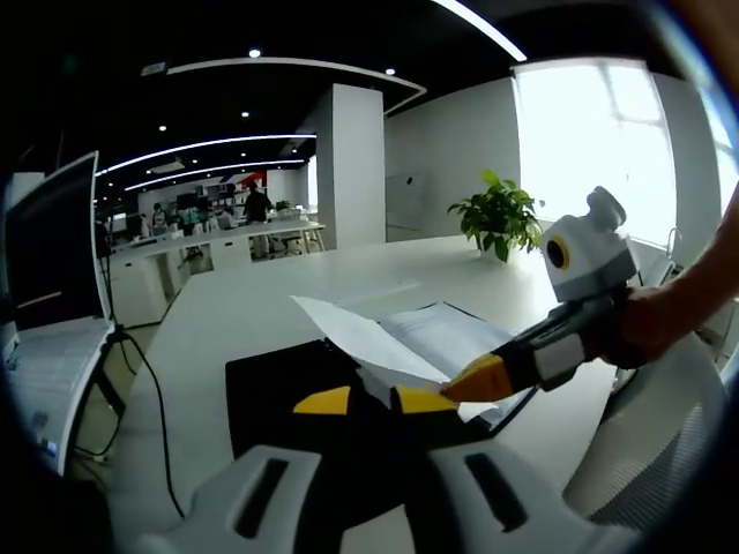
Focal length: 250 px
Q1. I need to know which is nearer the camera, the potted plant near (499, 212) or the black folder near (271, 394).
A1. black folder

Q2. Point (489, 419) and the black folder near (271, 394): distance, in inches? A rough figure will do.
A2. 11

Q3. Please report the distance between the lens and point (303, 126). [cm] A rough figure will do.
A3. 443

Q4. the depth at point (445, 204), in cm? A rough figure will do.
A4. 304

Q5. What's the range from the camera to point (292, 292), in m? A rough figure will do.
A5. 0.66

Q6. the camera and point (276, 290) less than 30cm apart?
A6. No.

